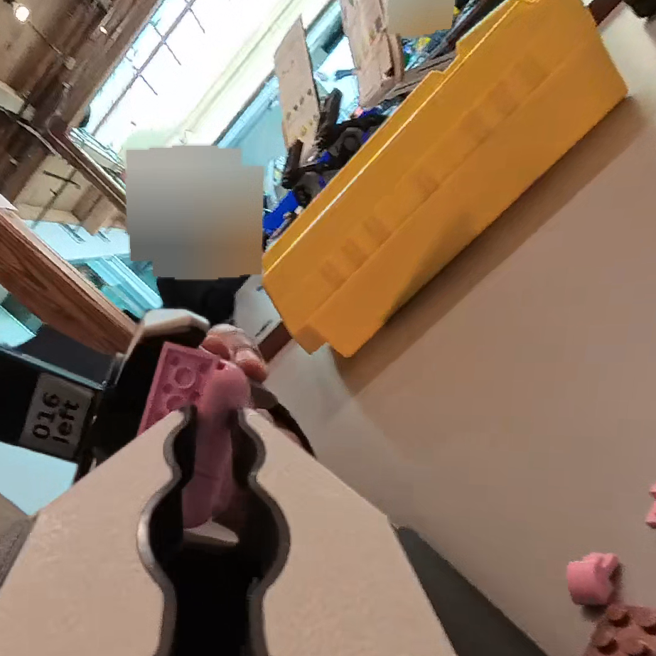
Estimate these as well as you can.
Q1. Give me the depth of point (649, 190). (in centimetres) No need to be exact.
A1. 36 centimetres.

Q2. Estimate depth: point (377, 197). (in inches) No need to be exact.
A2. 19 inches.

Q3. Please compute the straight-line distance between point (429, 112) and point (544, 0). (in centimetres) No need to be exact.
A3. 9 centimetres.

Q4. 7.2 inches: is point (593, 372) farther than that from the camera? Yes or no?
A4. Yes.

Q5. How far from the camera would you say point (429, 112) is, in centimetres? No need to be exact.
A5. 48 centimetres.

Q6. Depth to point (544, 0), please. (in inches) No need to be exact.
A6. 19 inches.

